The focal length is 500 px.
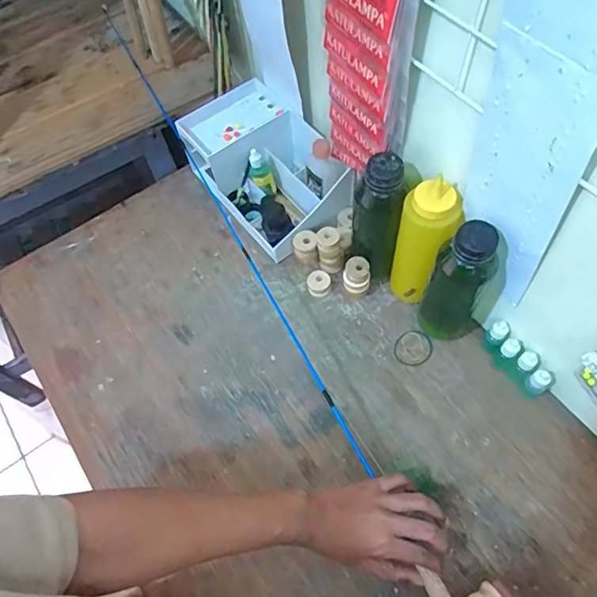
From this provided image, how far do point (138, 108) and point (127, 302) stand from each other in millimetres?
301

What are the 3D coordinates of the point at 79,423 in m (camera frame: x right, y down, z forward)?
(-0.267, 0.152, 0.610)

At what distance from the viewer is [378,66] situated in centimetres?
47.3

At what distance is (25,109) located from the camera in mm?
751

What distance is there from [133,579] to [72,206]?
42.57 inches

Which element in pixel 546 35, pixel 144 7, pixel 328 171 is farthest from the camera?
pixel 144 7

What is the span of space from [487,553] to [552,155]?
0.40 m

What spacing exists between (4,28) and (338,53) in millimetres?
667

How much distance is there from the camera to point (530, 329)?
57.9 cm

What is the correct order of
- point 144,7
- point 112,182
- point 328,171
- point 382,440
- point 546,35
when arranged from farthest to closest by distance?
point 112,182 → point 144,7 → point 328,171 → point 382,440 → point 546,35

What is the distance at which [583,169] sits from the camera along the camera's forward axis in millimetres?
373

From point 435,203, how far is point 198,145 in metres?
0.40

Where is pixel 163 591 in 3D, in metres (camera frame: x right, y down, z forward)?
(-0.138, 0.300, 0.513)

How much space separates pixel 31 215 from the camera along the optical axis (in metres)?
1.21

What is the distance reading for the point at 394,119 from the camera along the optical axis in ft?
1.71

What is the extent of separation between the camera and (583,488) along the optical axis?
0.54 m

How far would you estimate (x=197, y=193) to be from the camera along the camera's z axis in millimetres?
782

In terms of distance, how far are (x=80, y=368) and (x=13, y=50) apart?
1.907ft

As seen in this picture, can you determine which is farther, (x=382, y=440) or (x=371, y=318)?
(x=371, y=318)

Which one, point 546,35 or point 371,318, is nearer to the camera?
point 546,35

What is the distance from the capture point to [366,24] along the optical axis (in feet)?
1.48

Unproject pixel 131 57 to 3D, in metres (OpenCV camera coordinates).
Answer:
(-0.271, -0.392, 0.813)

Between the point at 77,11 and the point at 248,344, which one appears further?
the point at 77,11
